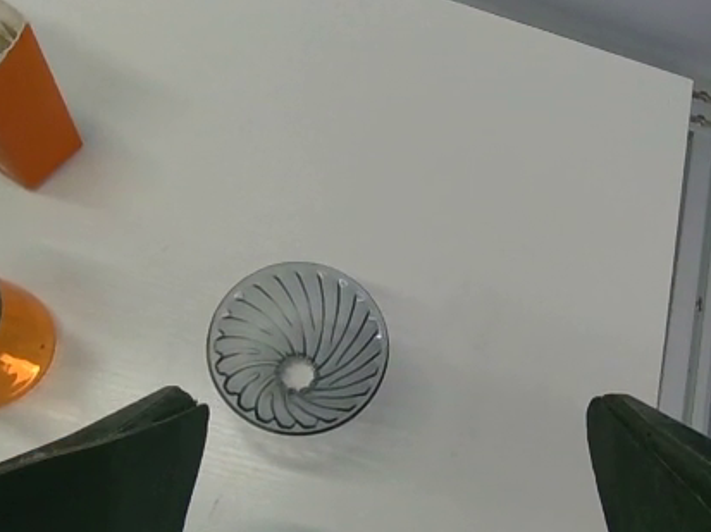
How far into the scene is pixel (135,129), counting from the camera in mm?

557 mm

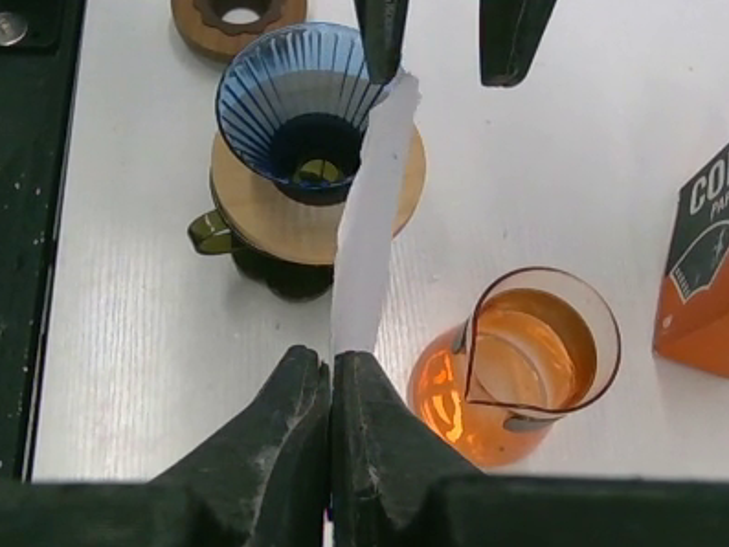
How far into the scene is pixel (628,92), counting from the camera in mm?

560 mm

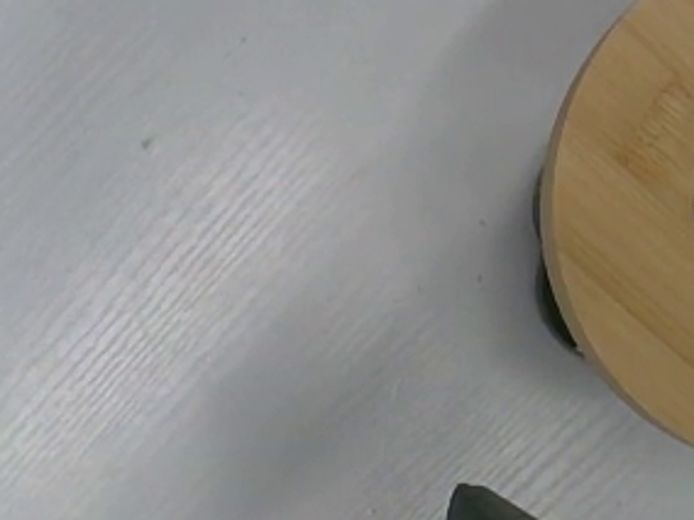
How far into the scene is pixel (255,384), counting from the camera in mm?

302 mm

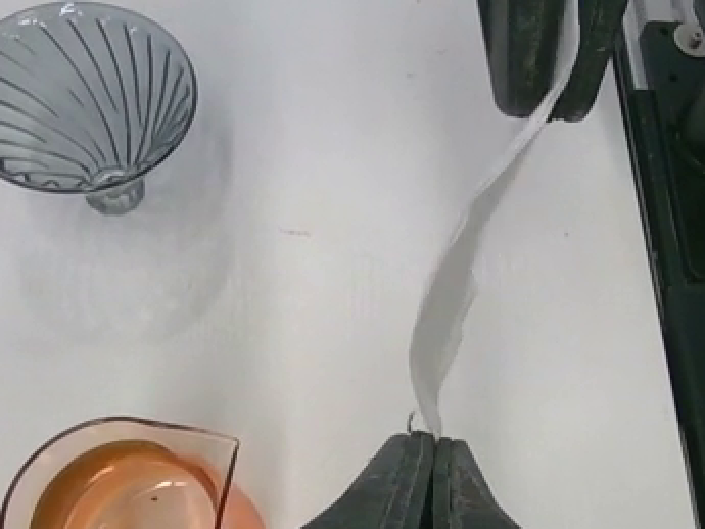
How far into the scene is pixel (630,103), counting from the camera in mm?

525 mm

